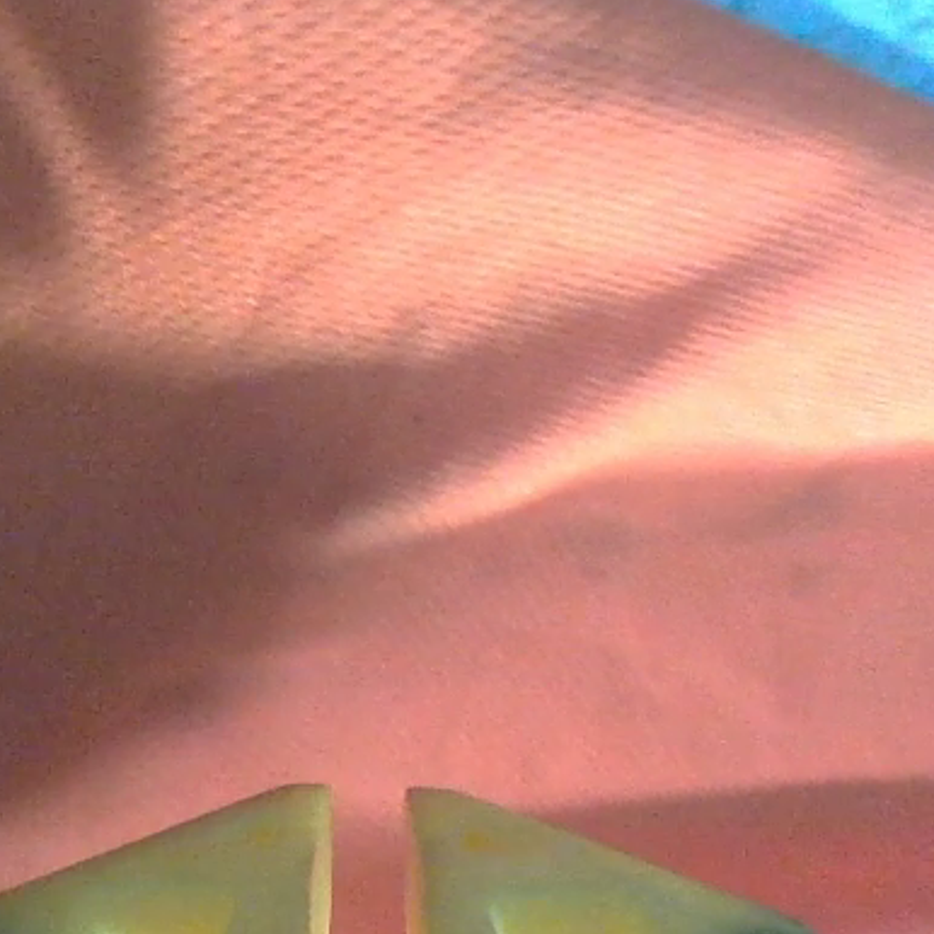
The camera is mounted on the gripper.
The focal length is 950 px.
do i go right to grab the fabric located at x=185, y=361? no
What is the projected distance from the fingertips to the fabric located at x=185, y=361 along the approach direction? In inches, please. Looks like 0.8 in.
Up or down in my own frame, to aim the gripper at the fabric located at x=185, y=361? You'd move up.
